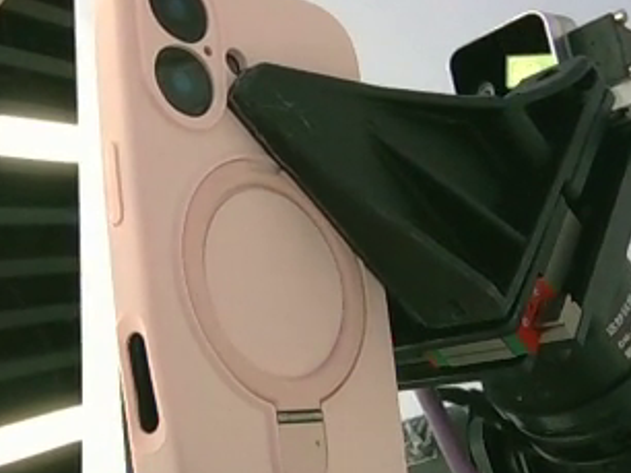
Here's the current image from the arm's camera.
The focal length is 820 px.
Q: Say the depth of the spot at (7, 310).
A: roughly 209.4 cm
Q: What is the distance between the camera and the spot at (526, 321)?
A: roughly 20.6 cm
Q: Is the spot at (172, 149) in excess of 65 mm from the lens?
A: yes
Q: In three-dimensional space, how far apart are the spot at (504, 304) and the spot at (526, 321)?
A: roughly 1.2 cm
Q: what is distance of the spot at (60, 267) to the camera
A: roughly 222.5 cm
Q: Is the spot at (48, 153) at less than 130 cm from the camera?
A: no
